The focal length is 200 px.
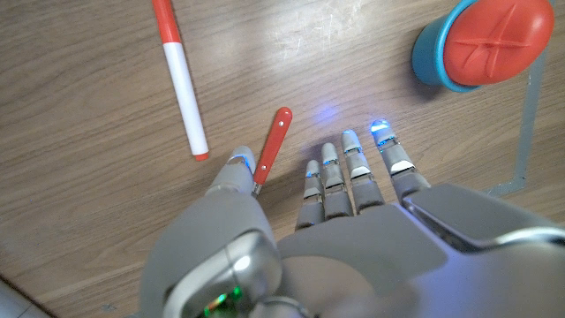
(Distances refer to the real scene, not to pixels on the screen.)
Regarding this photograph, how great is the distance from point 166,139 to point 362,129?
0.22 m

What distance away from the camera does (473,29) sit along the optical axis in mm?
155

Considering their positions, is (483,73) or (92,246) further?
(92,246)

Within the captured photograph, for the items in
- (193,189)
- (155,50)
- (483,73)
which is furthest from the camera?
(193,189)

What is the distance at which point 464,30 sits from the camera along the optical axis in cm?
15.9

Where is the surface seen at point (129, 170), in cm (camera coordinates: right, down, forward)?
(-17.3, 0.1, 22.0)

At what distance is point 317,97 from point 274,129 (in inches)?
2.26

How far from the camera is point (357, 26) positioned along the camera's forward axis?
19.9 centimetres

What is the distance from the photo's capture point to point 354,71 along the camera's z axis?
0.21 m

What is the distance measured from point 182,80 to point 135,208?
0.500 feet

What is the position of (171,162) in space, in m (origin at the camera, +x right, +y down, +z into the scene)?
(-0.127, -0.007, 0.222)

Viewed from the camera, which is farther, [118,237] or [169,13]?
[118,237]

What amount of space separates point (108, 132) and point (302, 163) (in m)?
0.21

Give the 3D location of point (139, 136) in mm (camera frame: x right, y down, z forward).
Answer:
(-155, -32, 210)

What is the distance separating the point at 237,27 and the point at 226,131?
0.09 metres

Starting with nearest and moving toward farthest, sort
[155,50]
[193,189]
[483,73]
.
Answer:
[483,73] < [155,50] < [193,189]

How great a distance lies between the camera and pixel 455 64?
170mm

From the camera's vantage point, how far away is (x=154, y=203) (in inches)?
9.25

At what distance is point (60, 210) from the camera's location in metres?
0.23

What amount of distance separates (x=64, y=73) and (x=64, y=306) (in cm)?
28.3

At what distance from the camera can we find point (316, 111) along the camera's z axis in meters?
0.22

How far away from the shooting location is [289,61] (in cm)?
20.3
